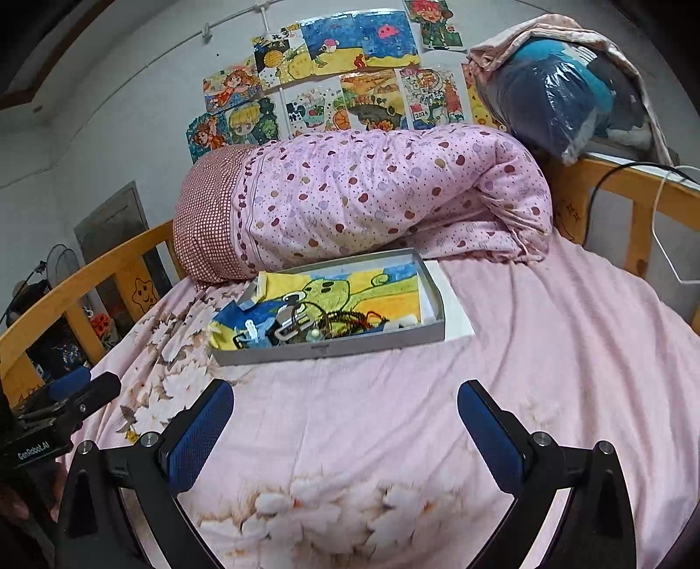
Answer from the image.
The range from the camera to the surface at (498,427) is 2.8 inches.
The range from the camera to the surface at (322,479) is 8.1 inches.
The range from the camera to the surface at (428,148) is 16.3 inches.
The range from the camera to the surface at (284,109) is 38.0 inches.
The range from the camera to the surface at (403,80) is 34.3 inches.
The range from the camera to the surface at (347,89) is 35.8 inches.
